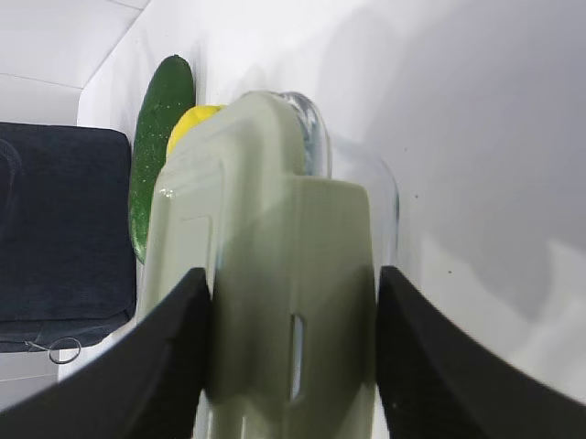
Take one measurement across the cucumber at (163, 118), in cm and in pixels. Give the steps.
Real span ≈ 14.0 cm
Edges: (129, 225), (183, 58)
Span in pixels = √((183 − 129)² + (225 − 58)²) = 176 px
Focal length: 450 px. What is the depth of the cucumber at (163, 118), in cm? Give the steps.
Depth = focal length × real span ÷ span in pixels = 450 × 14.0 ÷ 176 = 35.8 cm
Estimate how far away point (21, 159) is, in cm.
42.7
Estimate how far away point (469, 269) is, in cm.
15.1
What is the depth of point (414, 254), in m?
0.170
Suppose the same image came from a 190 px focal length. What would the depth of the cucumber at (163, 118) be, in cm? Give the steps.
Depth = focal length × real span ÷ span in pixels = 190 × 14.0 ÷ 176 = 15.1 cm
